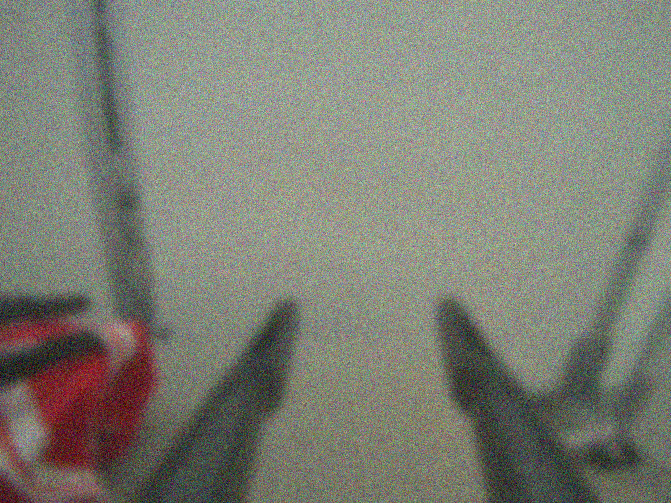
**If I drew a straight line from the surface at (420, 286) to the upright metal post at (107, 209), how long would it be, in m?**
0.582 meters.

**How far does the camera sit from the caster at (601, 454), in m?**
0.634 meters.

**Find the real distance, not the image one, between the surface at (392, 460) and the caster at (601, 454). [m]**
0.679 meters.

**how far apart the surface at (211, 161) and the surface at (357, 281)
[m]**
0.338 meters.

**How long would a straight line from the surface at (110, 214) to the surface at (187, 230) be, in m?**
0.124 meters.

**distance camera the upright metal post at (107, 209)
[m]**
0.619 meters.

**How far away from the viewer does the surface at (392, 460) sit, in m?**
0.262 meters.

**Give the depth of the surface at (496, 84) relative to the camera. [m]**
0.591 meters.

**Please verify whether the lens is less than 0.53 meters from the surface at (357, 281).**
No.

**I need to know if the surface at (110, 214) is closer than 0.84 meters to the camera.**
Yes.

